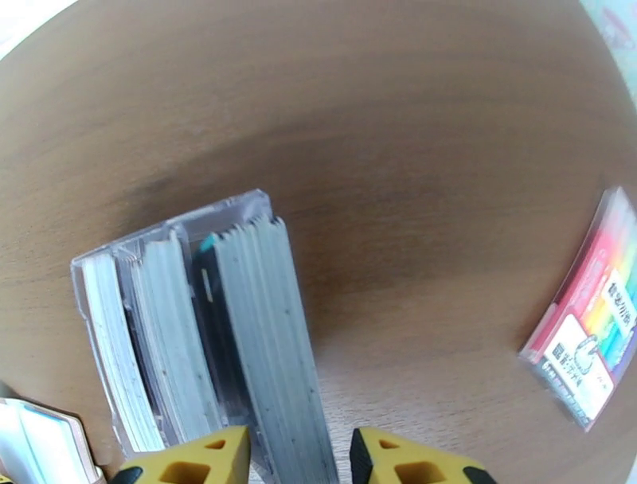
Estimate the straight-line distance from the gripper tips to the rainbow-striped packet at (580, 349). Answer in mm. Format: JSON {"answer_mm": 171}
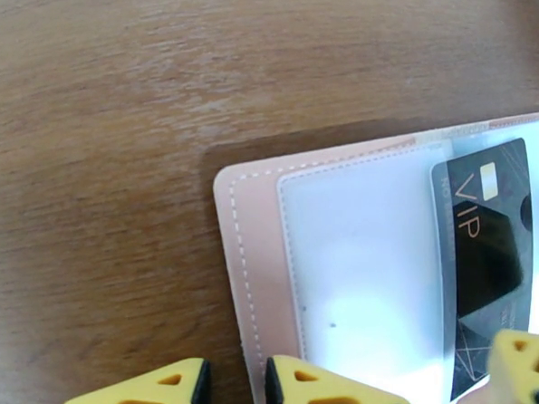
Estimate the straight-line distance from the gripper tips to the card holder at (309, 221). Answer in mm. Format: JSON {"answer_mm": 40}
